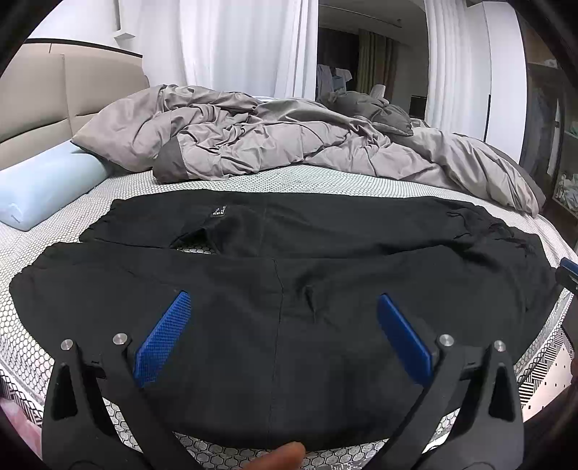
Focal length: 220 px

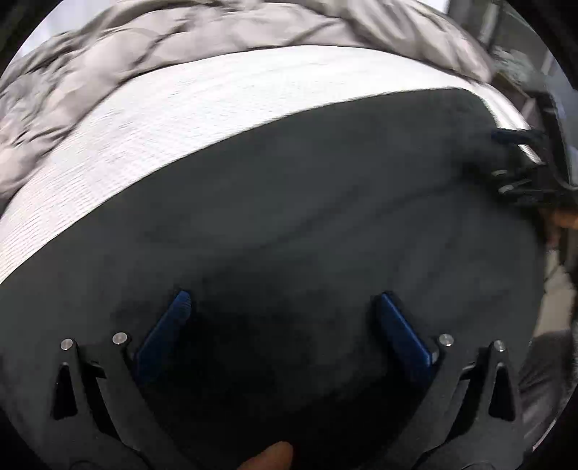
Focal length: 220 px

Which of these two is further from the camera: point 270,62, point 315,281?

point 270,62

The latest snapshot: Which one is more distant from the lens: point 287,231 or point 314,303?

point 287,231

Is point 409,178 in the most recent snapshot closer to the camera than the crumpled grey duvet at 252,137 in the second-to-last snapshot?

yes

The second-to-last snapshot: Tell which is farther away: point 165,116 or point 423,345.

point 165,116

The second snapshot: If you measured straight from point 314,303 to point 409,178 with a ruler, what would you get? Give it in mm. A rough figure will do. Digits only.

128

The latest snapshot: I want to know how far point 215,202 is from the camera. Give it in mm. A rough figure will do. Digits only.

159

